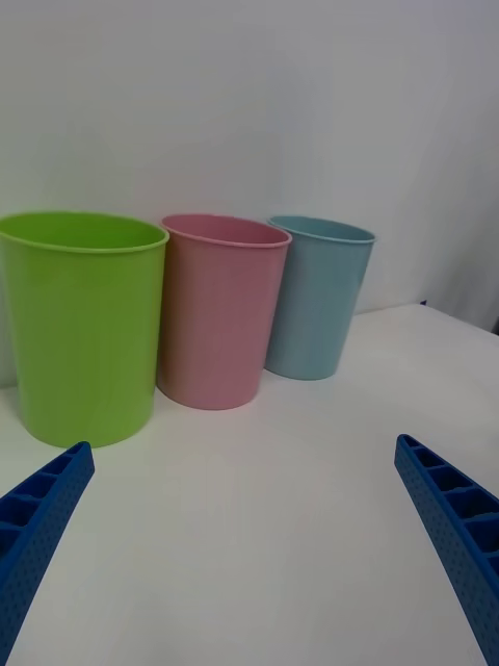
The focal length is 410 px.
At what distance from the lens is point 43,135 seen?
0.44m

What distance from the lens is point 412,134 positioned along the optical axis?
2.607ft

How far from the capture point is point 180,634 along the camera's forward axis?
287 mm

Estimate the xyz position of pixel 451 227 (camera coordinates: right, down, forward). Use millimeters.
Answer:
(519, -275, 1035)

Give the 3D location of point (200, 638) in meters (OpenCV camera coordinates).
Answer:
(-0.034, 0.215, 0.287)

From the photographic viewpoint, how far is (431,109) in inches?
31.25

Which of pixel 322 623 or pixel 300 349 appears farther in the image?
pixel 300 349

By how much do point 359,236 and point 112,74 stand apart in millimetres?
408

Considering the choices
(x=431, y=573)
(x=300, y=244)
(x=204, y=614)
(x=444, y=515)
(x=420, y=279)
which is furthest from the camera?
(x=420, y=279)

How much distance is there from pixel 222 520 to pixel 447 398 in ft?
1.43

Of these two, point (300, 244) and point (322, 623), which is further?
point (300, 244)

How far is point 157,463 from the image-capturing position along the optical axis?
1.430 ft

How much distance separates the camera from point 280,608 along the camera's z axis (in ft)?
1.02

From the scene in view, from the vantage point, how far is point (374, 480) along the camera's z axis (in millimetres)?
456

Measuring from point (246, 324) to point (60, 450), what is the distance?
0.25 m

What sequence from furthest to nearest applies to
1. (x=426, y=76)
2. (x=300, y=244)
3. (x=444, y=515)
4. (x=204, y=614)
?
(x=426, y=76) > (x=300, y=244) > (x=204, y=614) > (x=444, y=515)

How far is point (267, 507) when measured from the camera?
0.40 metres

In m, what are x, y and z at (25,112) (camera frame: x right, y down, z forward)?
(-0.234, -0.234, 0.426)

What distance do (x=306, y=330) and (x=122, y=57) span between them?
41.0cm

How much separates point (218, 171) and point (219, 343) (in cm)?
25.9

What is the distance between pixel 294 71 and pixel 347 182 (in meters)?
0.22

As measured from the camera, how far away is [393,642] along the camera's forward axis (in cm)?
30.3

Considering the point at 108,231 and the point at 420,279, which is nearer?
the point at 108,231
